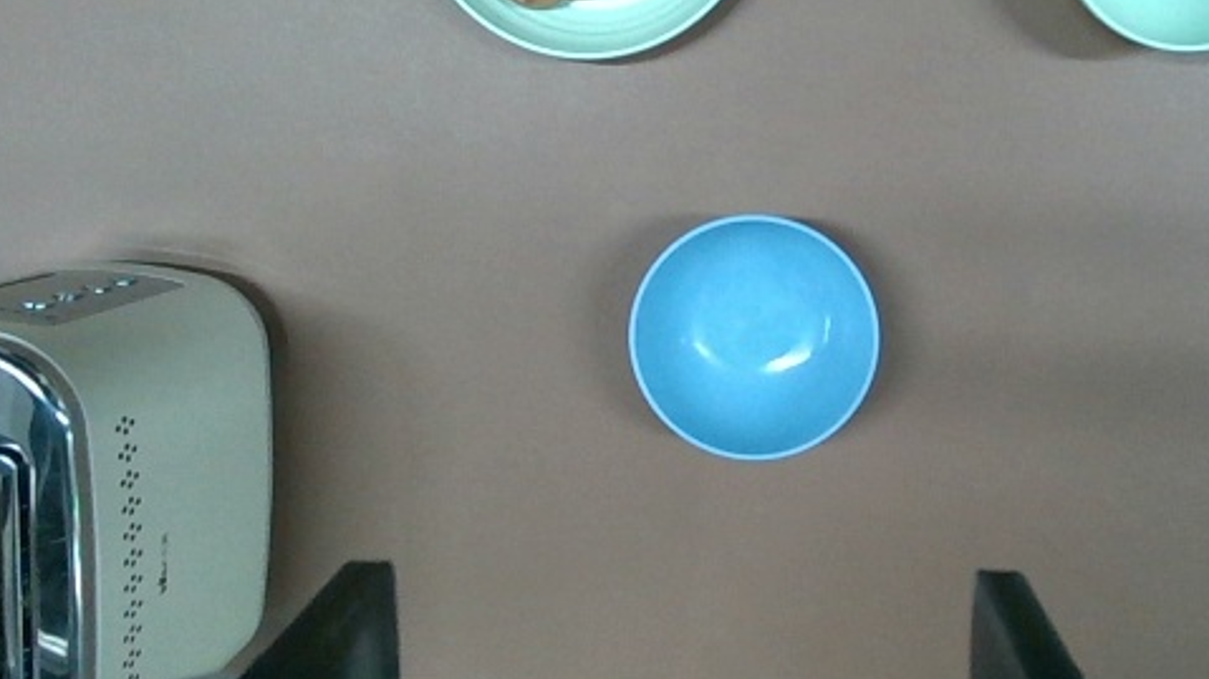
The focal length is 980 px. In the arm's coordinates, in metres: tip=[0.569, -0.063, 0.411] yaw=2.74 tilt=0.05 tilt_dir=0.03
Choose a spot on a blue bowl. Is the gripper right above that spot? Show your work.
Blue bowl: pixel (753, 329)
Spot straight below the gripper: (764, 282)
Gap right in the picture: about -0.007 m
Gap up in the picture: about -0.028 m
Picture right, in the arm's axes = (cos(yaw), sin(yaw)) = (cos(2.74), sin(2.74)) = (-0.920, 0.391)
Picture up, in the arm's axes = (-sin(yaw), cos(yaw)) = (-0.391, -0.920)
Move = gap right * picture right + gap up * picture up = -0.007 * (-0.920, 0.391) + (-0.028) * (-0.391, -0.920) = (0.017, 0.023) m
Target = tip + move = (0.569, -0.063) + (0.017, 0.023) = (0.586, -0.040) m
Distance to move = sqrt(0.017^2 + 0.023^2) = 0.029 m
Lined up (within 0.02 m)? 0.029 >= 0.02, so no
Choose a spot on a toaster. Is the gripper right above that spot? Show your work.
Toaster: pixel (102, 432)
Spot straight below the gripper: (764, 282)
Gap right in the picture: about -0.297 m
Gap up in the picture: about -0.043 m
Picture right, in the arm's axes = (cos(yaw), sin(yaw)) = (cos(2.74), sin(2.74)) = (-0.920, 0.391)
Picture up, in the arm's axes = (-sin(yaw), cos(yaw)) = (-0.391, -0.920)
Move = gap right * picture right + gap up * picture up = -0.297 * (-0.920, 0.391) + (-0.043) * (-0.391, -0.920) = (0.290, -0.077) m
Target = tip + move = (0.569, -0.063) + (0.290, -0.077) = (0.859, -0.140) m
Distance to move = sqrt(0.290^2 + (-0.077)^2) = 0.300 m
Lined up (within 0.02 m)? 0.300 >= 0.02, so no
